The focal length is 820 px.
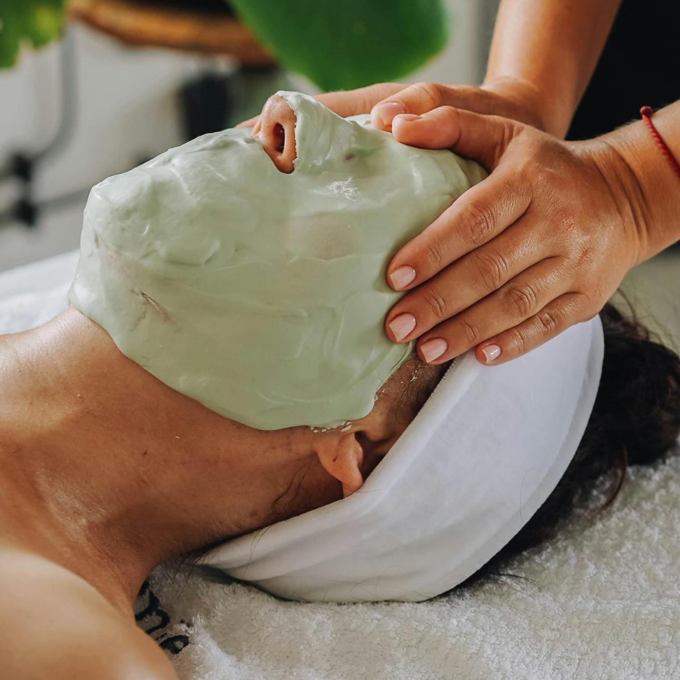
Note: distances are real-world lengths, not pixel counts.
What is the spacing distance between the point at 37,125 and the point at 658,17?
1729mm

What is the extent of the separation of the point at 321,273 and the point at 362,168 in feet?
0.48

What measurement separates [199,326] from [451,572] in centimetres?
49

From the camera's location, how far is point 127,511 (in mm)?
958

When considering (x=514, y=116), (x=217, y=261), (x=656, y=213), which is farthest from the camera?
(x=514, y=116)

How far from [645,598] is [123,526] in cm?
66

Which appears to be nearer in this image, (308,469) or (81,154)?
(308,469)

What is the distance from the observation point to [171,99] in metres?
2.68

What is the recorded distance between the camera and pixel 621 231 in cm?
100

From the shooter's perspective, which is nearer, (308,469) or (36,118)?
(308,469)

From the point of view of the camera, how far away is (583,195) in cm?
97

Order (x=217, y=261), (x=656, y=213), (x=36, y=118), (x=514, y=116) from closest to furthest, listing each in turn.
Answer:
(x=217, y=261)
(x=656, y=213)
(x=514, y=116)
(x=36, y=118)

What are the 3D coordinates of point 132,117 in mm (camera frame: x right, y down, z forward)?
(-662, -709, 2627)

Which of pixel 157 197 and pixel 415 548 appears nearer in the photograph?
pixel 157 197

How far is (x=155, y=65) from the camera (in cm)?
260

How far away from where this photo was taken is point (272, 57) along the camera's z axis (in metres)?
2.58

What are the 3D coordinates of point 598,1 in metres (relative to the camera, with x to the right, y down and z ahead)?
(0.44, -0.57, 1.40)

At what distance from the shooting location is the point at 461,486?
1.03 m

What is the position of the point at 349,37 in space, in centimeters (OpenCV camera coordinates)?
(2, -59, 162)

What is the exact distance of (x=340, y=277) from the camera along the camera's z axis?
871mm

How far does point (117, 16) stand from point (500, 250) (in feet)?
6.20

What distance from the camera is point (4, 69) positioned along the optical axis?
1.79 meters

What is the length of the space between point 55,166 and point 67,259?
0.95 meters
